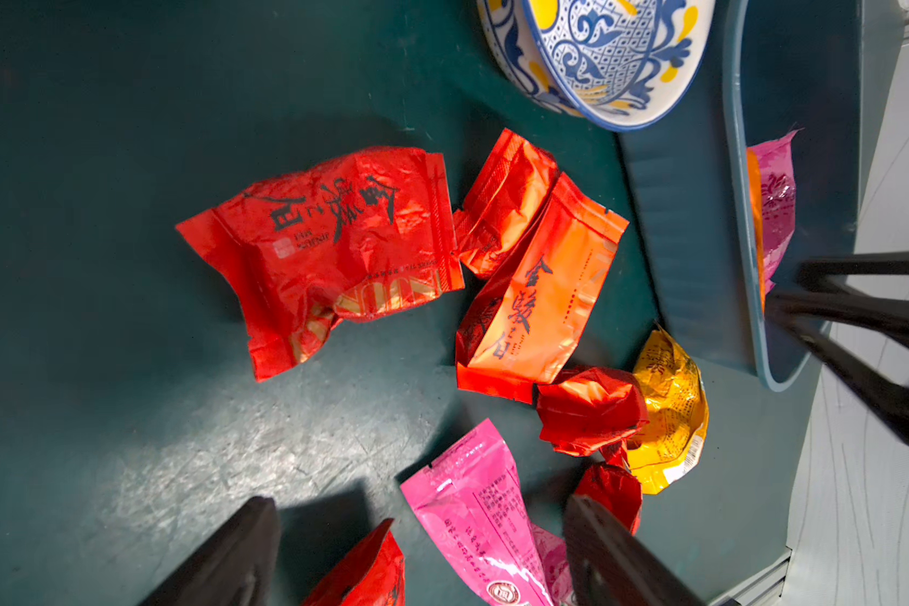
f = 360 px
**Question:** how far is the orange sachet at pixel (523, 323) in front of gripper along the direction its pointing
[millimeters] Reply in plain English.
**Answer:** The fingertips would draw level with the orange sachet at pixel (523, 323) after a forward move of 83mm.

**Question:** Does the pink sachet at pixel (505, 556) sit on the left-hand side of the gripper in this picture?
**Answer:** No

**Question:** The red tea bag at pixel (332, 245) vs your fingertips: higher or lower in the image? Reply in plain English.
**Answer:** The red tea bag at pixel (332, 245) is higher in the image.

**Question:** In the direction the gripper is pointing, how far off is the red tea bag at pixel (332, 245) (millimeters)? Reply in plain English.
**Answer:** Along where the gripper points, the separation between its tips and the red tea bag at pixel (332, 245) is 53mm.

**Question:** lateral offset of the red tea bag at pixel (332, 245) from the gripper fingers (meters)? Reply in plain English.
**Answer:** Measured sideways from the fingers, the position of the red tea bag at pixel (332, 245) is 0.030m to the left.

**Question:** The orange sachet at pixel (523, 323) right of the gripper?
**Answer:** Yes

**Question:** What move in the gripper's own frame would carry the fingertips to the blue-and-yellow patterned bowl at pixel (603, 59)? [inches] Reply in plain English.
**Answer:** In the tool frame, the offset from the fingertips to the blue-and-yellow patterned bowl at pixel (603, 59) is 3.4in to the right, 4.4in up and 5.7in forward.

